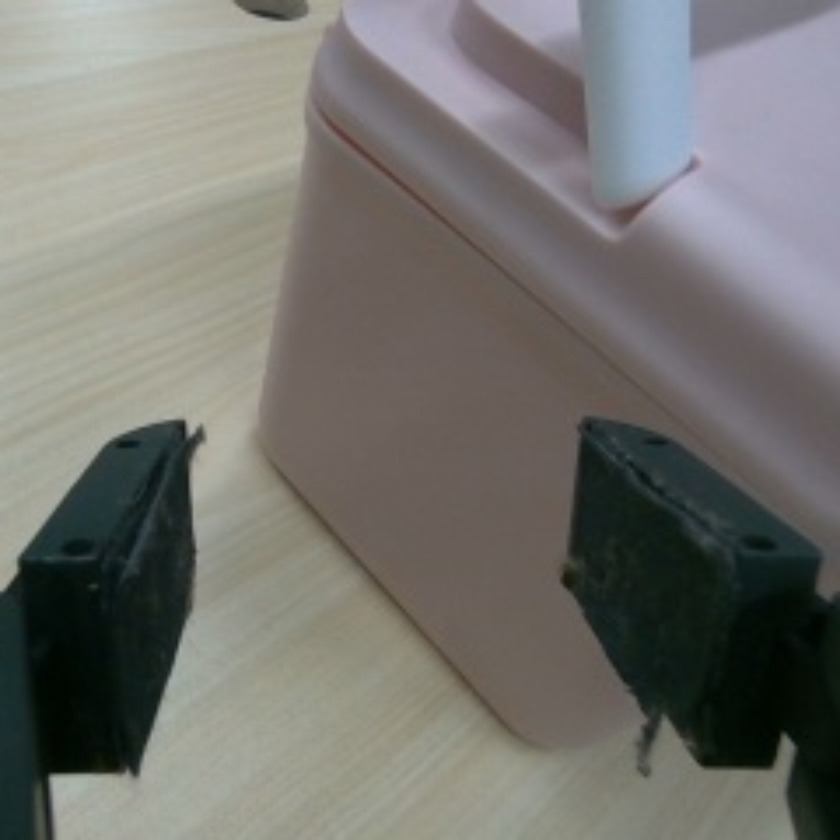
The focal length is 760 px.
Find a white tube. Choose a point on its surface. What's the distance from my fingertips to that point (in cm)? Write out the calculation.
Where the fingertips would meet: pixel (390, 470), depth ≈ 11.4 cm
White tube: pixel (621, 78), depth ≈ 11.7 cm
Ahead = object depth - fingertip depth = 11.7 - 11.4 = 0.3 cm
Right of the fingertips ≈ 3.6 cm
Down from the fingertips ≈ -6.0 cm
Distance = √(ahead² + right² + down²) = √(0.3² + 3.6² + (-6.0)²) = 7.0 cm
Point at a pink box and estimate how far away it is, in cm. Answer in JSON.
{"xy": [806, 316], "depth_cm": 11.4}
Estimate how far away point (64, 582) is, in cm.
6.9
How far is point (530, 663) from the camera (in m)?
0.197
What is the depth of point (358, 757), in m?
0.208
